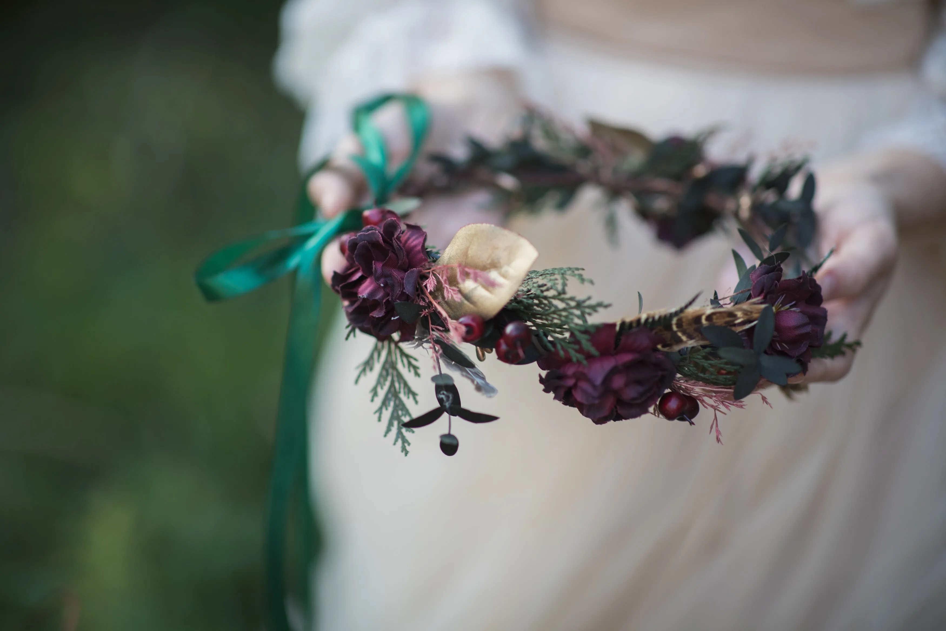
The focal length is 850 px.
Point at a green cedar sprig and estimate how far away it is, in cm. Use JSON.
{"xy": [392, 386], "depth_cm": 32.7}
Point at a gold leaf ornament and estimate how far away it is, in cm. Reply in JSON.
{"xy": [488, 260], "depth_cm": 30.4}
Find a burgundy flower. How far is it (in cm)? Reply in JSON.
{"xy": [610, 376], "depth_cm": 29.3}
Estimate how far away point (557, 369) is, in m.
0.308
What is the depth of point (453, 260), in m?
0.312
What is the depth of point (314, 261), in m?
0.427
